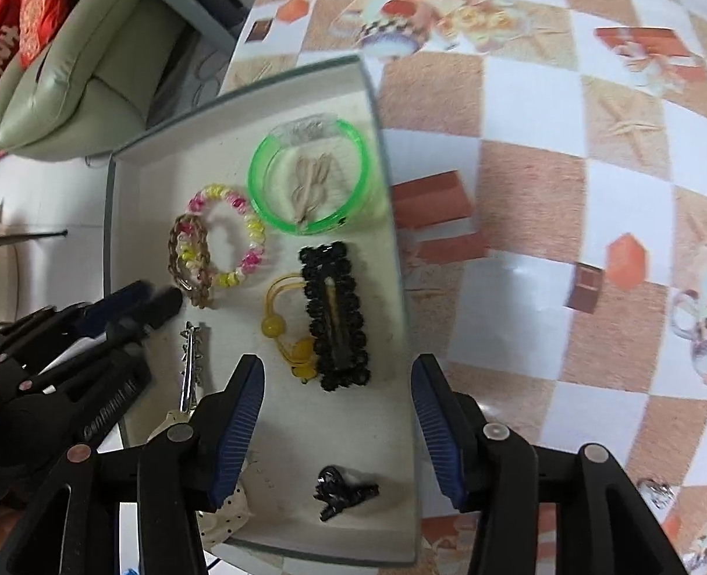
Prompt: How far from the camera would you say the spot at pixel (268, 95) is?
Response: 205 millimetres

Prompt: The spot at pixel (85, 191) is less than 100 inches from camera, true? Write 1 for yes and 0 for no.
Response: 1

